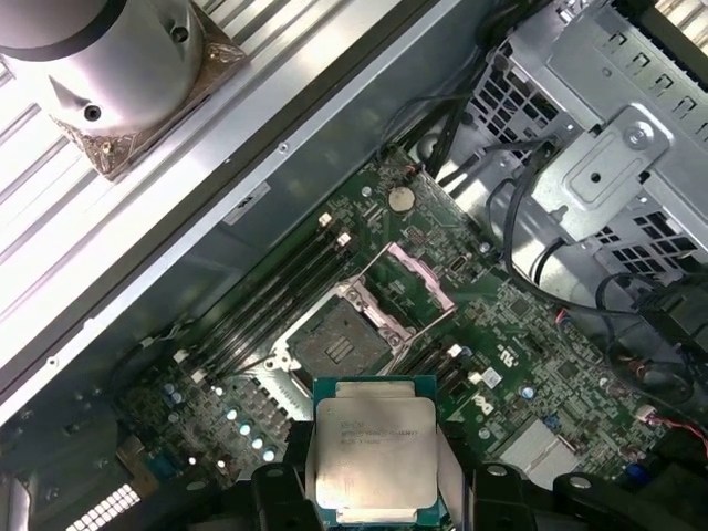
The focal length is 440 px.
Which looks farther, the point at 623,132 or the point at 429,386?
the point at 623,132

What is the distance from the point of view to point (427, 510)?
0.154m

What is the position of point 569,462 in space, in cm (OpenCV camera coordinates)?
(15.9, 14.1, 31.8)

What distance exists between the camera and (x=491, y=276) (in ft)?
1.108

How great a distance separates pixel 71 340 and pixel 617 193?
0.982ft

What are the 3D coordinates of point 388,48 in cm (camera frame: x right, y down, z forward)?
(1.7, -10.1, 19.8)

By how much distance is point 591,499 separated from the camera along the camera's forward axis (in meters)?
0.099

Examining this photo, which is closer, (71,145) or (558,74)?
(558,74)

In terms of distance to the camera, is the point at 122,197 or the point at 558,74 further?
the point at 122,197

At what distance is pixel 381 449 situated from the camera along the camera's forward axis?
0.154 metres

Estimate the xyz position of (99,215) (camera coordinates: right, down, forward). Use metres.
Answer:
(-0.215, -0.047, 0.371)

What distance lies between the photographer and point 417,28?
0.650 feet

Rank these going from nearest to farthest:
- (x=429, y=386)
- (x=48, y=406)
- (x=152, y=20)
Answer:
1. (x=429, y=386)
2. (x=48, y=406)
3. (x=152, y=20)

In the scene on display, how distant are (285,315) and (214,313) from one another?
0.186 ft

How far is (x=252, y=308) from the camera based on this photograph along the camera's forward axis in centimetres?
33.5

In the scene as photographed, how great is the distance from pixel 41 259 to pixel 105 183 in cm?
8.4

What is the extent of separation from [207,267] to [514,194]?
197 mm

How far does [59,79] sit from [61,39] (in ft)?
0.122

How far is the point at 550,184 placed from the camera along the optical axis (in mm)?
260

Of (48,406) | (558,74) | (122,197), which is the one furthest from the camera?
(122,197)

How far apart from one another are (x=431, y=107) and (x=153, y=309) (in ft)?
0.853

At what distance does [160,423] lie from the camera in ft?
1.096

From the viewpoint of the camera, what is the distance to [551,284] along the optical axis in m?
0.349
